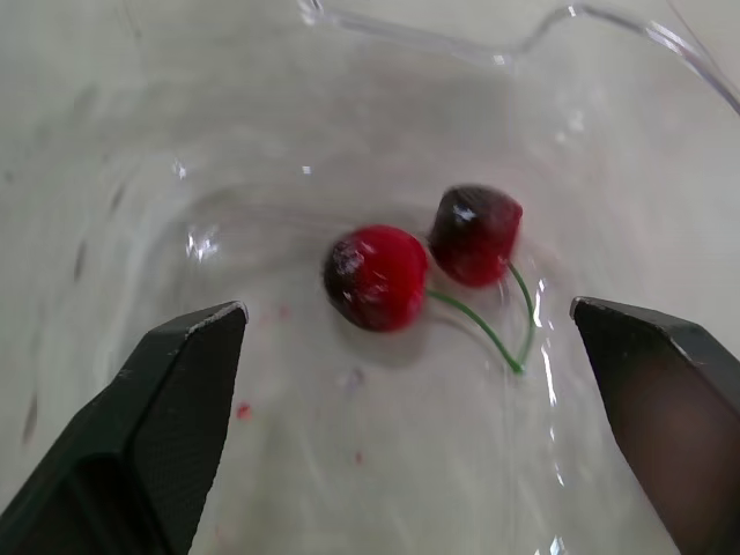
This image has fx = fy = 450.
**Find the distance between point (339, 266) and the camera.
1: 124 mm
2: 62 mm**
1

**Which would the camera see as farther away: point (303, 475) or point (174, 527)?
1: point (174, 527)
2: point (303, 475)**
2

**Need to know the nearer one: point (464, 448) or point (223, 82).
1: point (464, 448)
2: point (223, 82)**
1

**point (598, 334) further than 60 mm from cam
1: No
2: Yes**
2

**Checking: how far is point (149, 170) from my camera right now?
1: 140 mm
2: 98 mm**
1

